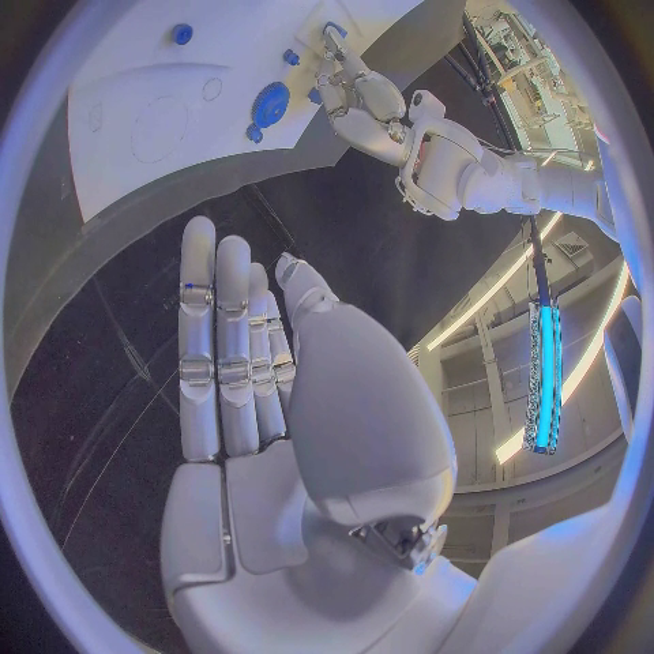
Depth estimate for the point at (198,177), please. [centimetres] 19.8cm
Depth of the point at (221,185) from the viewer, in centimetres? 26.0cm
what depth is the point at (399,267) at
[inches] 40.1in
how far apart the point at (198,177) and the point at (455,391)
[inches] 120.4in
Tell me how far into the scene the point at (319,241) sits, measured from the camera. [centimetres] 99.6cm
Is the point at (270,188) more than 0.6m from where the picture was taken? Yes
